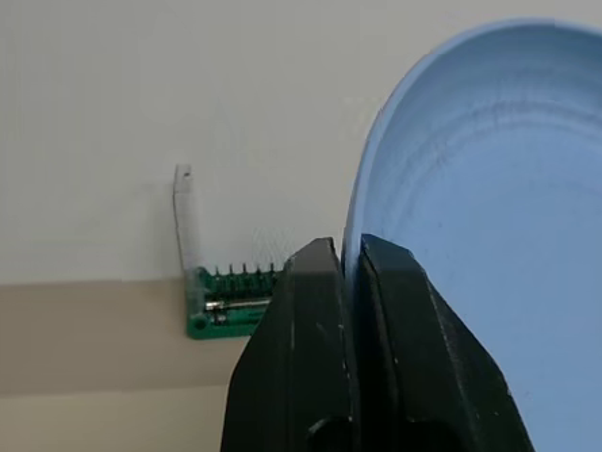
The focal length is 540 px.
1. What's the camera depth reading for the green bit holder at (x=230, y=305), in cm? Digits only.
57.8
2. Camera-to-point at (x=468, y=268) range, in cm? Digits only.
13.2
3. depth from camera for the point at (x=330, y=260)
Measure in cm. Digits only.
8.3
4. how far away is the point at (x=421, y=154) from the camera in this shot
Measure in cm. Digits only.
13.6
